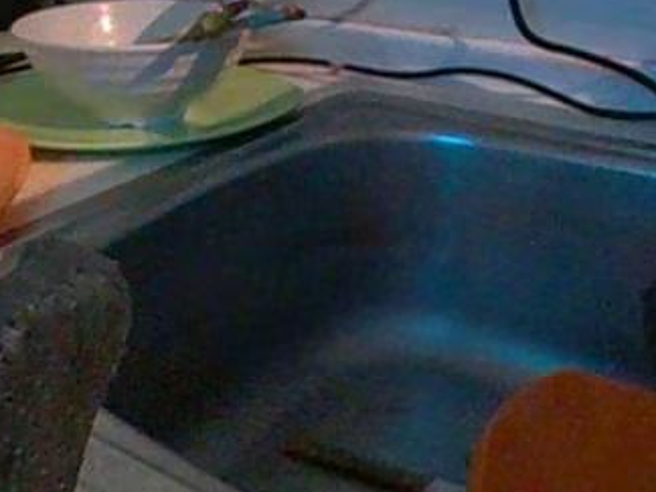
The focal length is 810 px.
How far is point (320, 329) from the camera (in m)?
0.581
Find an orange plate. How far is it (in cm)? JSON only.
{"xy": [594, 436], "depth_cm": 47.7}
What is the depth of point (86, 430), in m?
0.090
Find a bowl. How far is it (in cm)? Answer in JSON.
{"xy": [108, 57], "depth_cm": 49.9}
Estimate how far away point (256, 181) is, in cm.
51.3
